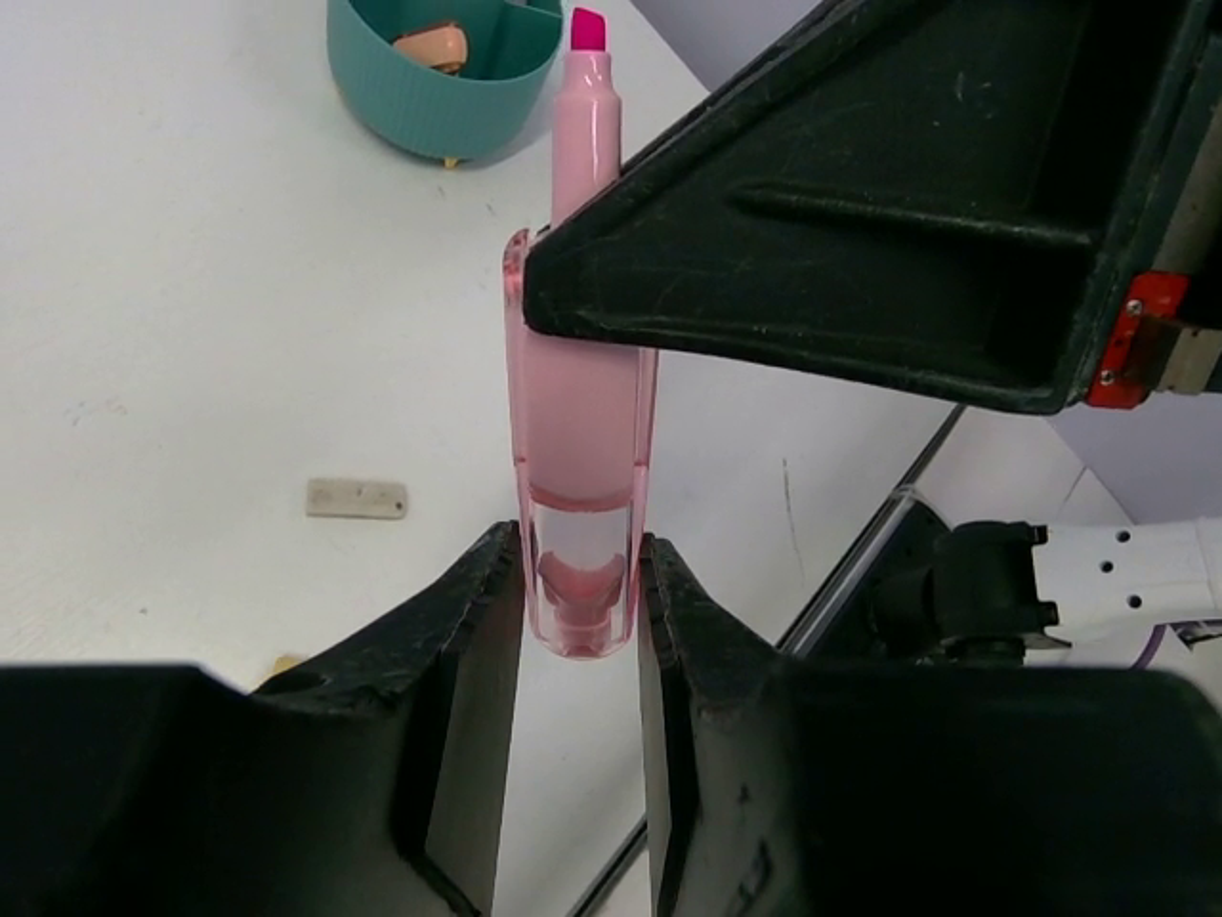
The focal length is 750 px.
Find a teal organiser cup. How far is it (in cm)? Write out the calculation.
Position in the image: (464, 115)
Edges: (337, 81), (543, 81)
Apparent span = 543 - 337 = 206 px
Physical span ≈ 13.5 cm
Distance = focal length · physical span / apparent span = 750 · 13.5 / 206 = 49.2 cm
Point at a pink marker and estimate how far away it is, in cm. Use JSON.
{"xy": [579, 392], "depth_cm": 13.3}
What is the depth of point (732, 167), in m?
0.11
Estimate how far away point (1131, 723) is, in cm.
3.3
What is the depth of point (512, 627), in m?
0.13
